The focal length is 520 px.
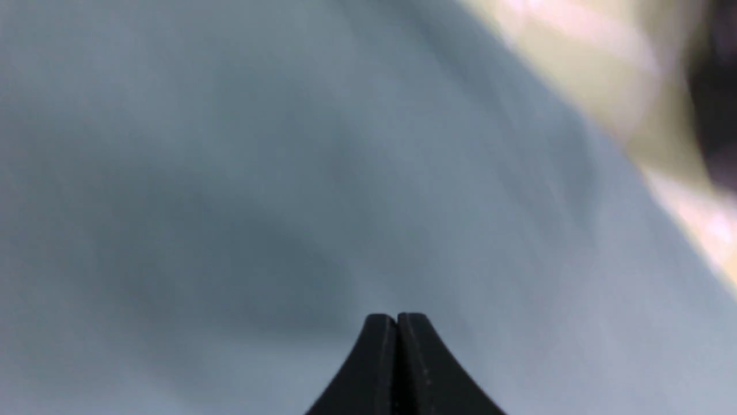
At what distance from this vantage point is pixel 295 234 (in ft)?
0.525

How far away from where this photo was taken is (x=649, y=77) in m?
0.162

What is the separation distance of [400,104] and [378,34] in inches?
0.87

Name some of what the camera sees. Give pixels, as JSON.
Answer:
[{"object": "cloth", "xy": [259, 202]}]

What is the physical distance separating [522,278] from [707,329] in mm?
62

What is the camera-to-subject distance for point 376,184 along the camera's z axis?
160 mm

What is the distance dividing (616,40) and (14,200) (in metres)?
0.190

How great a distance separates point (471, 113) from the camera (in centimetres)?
16.1

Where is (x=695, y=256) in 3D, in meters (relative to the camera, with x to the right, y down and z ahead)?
(0.099, 0.012, 0.165)

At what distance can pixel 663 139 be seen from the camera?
0.535 ft

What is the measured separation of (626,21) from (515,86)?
39 mm

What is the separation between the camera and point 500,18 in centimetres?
16.0

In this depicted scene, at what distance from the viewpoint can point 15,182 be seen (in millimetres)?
159

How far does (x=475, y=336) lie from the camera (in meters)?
0.164

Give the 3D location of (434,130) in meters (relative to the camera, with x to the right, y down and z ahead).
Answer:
(0.017, -0.027, 0.160)
